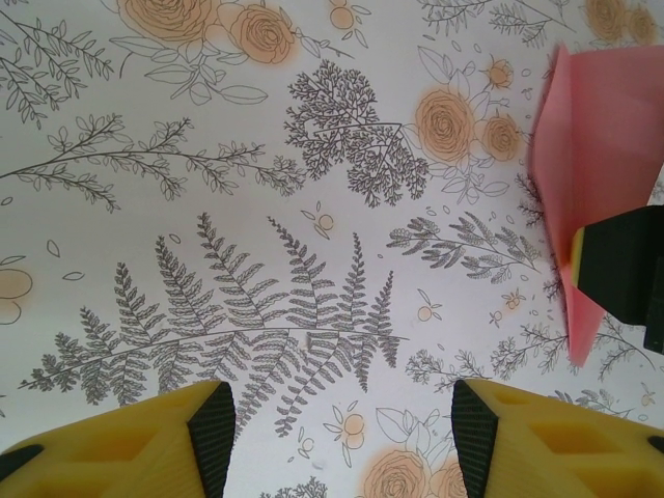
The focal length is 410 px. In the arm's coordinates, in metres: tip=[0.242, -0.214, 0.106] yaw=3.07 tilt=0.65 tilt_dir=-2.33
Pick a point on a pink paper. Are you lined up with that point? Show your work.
Pink paper: at (598, 150)
Spot straight below the gripper: (249, 336)
Gap right in the image ≈ 0.214 m
Gap up in the image ≈ 0.100 m
Image right, in the arm's axes = (cos(yaw), sin(yaw)) = (cos(3.07), sin(3.07)) = (-0.997, 0.072)
Image up, in the arm's axes = (-sin(yaw), cos(yaw)) = (-0.072, -0.997)
Move = gap right · image right + gap up · image up = 0.214 · (-0.997, 0.072) + 0.100 · (-0.072, -0.997) = (-0.221, -0.084) m
Target = tip + move = (0.242, -0.214) + (-0.221, -0.084) = (0.021, -0.298) m
Length of the move = √((-0.221)² + (-0.084)²) = 0.236 m
Lined up (within 0.02 m)? 0.236 ≥ 0.02, so no
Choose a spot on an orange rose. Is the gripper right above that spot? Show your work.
Orange rose: at (178, 21)
Spot straight below the gripper: (249, 336)
Gap right in the image ≈ -0.030 m
Gap up in the image ≈ 0.135 m
Image right, in the arm's axes = (cos(yaw), sin(yaw)) = (cos(3.07), sin(3.07)) = (-0.997, 0.072)
Image up, in the arm's axes = (-sin(yaw), cos(yaw)) = (-0.072, -0.997)
Move = gap right · image right + gap up · image up = -0.030 · (-0.997, 0.072) + 0.135 · (-0.072, -0.997) = (0.020, -0.137) m
Target = tip + move = (0.242, -0.214) + (0.020, -0.137) = (0.262, -0.351) m
Length of the move = √(0.020² + (-0.137)²) = 0.138 m
Lined up (within 0.02 m)? 0.138 ≥ 0.02, so no
